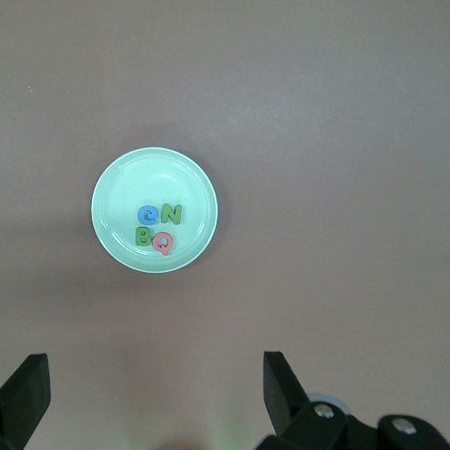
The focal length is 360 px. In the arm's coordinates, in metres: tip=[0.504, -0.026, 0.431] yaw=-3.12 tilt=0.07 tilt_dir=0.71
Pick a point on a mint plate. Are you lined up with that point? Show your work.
Mint plate: pixel (127, 183)
Going straight down, the gripper lands at: (186, 219)
Offset right in the image ≈ -0.095 m
Offset up in the image ≈ 0.059 m
Image right, in the arm's axes = (cos(yaw), sin(yaw)) = (cos(-3.12), sin(-3.12)) = (-1.000, -0.022)
Image up, in the arm's axes = (-sin(yaw), cos(yaw)) = (0.022, -1.000)
Move = offset right × image right + offset up × image up = -0.095 × (-1.000, -0.022) + 0.059 × (0.022, -1.000) = (0.096, -0.057) m
Goal = tip + move = (0.504, -0.026) + (0.096, -0.057) = (0.600, -0.083) m
Distance to move = √(0.096² + (-0.057)²) = 0.112 m
Lined up (within 0.02 m)? 0.112 ≥ 0.02, so no
